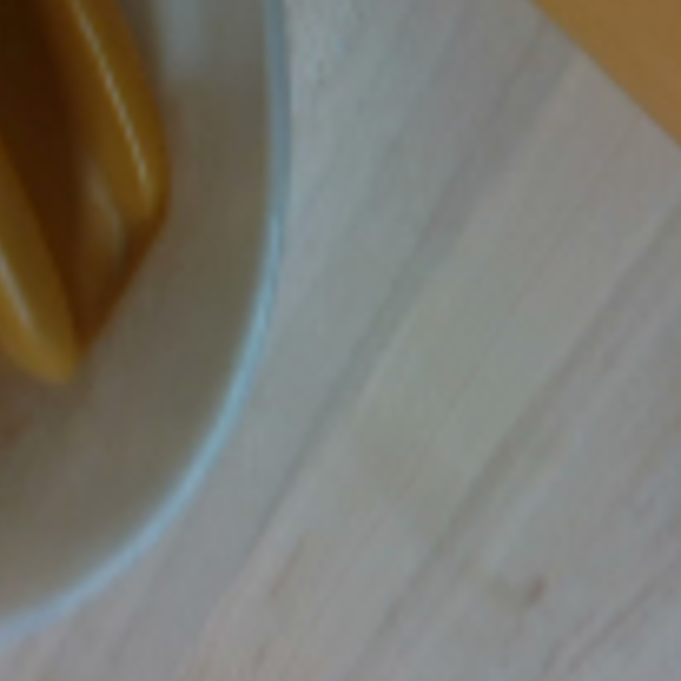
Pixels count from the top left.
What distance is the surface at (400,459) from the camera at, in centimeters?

Approximately 17.8cm.

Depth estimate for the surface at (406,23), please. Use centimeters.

Approximately 14.2cm.

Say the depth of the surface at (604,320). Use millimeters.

Approximately 169mm.

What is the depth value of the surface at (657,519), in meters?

Approximately 0.189m.

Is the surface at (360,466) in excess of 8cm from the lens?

Yep.

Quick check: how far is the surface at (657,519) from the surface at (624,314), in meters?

Approximately 0.044m.

